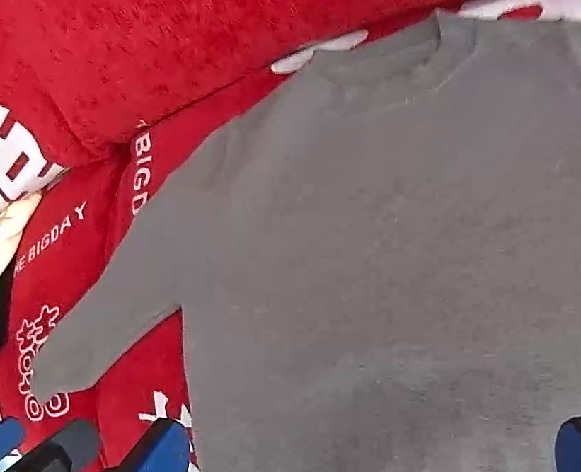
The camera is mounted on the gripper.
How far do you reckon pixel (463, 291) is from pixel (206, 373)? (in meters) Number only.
0.230
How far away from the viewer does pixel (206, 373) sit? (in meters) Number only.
0.365
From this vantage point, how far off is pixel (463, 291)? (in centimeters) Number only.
25.8
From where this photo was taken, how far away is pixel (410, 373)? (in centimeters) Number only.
26.1
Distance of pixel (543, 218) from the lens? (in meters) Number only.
0.240
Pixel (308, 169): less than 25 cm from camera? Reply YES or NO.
NO
